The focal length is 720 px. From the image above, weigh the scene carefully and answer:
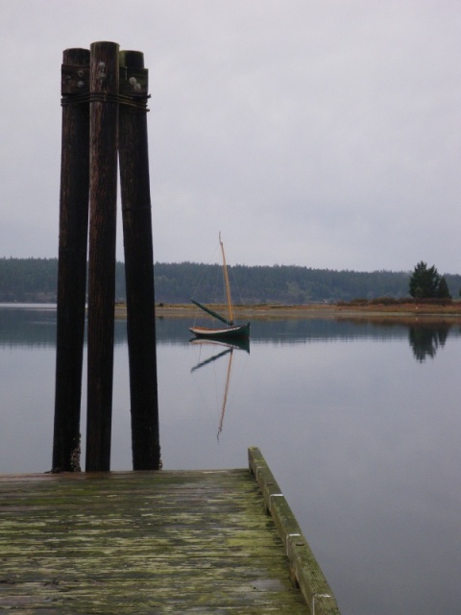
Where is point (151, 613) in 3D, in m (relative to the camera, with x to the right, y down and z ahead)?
(-0.49, 1.91, 4.52)

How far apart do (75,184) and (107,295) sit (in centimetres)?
142

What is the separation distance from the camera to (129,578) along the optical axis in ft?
16.6

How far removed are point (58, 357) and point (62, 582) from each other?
13.0 feet

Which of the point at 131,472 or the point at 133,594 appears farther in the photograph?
the point at 131,472

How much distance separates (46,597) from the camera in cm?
473

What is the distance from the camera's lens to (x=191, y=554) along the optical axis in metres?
5.50

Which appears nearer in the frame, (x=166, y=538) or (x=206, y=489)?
(x=166, y=538)

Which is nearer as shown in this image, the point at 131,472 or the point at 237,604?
the point at 237,604

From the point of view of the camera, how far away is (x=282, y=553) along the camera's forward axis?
5.48 metres

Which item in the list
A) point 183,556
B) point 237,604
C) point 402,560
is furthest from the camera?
point 402,560

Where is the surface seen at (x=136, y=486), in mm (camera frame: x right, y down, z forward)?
(-967, 1849, 7469)

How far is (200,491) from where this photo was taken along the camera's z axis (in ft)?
24.0

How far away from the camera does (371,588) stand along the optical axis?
9.20 metres

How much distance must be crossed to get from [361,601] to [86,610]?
521 centimetres

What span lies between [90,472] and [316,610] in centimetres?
429

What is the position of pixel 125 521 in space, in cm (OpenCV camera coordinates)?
(-91, 186, 628)

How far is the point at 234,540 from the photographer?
5.81m

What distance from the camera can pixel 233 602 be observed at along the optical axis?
465 centimetres

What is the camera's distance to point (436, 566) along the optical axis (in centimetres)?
993

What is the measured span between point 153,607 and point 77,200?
5202 millimetres

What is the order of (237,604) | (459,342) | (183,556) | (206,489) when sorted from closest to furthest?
(237,604), (183,556), (206,489), (459,342)

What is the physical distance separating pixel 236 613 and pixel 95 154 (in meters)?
5.17
